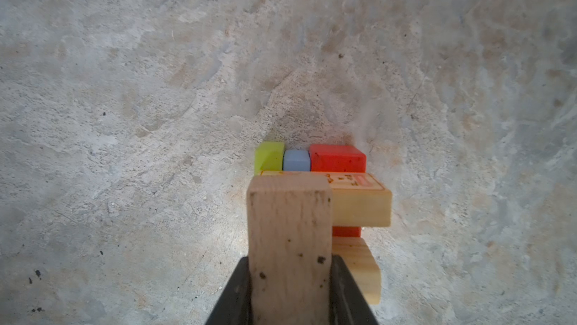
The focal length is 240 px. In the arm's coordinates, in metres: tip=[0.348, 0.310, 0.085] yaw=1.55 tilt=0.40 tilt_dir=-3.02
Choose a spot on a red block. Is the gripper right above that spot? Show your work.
Red block: at (331, 157)
Spot straight below the gripper: (288, 271)
Offset right in the picture ~ 0.020 m
Offset up in the picture ~ 0.036 m
Picture right, in the arm's axes = (cos(yaw), sin(yaw)) = (cos(1.55), sin(1.55)) = (0.021, 1.000)
Picture up, in the arm's axes = (-sin(yaw), cos(yaw)) = (-1.000, 0.021)
Move = offset right * picture right + offset up * picture up = 0.020 * (0.021, 1.000) + 0.036 * (-1.000, 0.021) = (-0.036, 0.021) m
New position = tip + move = (0.348, 0.310) + (-0.036, 0.021) = (0.312, 0.331) m
Distance to move = sqrt((-0.036)**2 + 0.021**2) = 0.042 m
Lined up (within 0.02 m)? 0.042 >= 0.02, so no
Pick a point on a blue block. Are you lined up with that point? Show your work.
Blue block: at (295, 159)
Spot straight below the gripper: (288, 271)
Offset right in the picture ~ 0.001 m
Offset up in the picture ~ 0.035 m
Picture right, in the arm's axes = (cos(yaw), sin(yaw)) = (cos(1.55), sin(1.55)) = (0.021, 1.000)
Picture up, in the arm's axes = (-sin(yaw), cos(yaw)) = (-1.000, 0.021)
Move = offset right * picture right + offset up * picture up = 0.001 * (0.021, 1.000) + 0.035 * (-1.000, 0.021) = (-0.035, 0.002) m
New position = tip + move = (0.348, 0.310) + (-0.035, 0.002) = (0.313, 0.312) m
Distance to move = sqrt((-0.035)**2 + 0.002**2) = 0.035 m
Lined up (within 0.02 m)? 0.035 >= 0.02, so no
